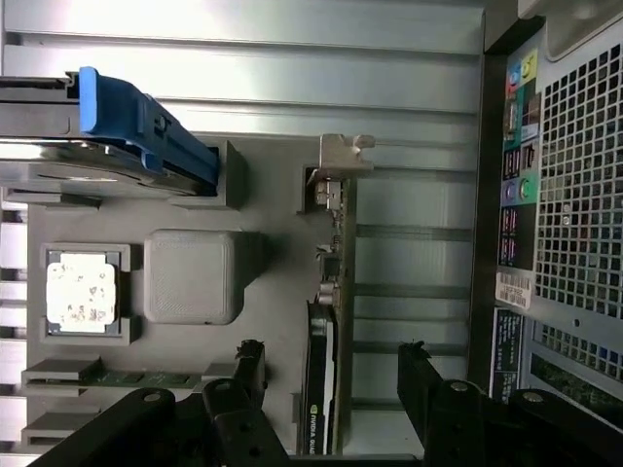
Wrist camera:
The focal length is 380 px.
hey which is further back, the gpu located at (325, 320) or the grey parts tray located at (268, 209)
The grey parts tray, I'd say.

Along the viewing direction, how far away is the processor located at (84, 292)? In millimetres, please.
240 millimetres from the camera.

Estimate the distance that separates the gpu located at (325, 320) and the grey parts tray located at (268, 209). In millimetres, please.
Around 99 millimetres, point to point.

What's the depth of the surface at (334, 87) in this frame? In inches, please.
The depth is 10.1 inches.

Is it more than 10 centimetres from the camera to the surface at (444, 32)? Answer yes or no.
yes

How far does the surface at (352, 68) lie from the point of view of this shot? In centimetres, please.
Roughly 25.7 centimetres from the viewpoint.

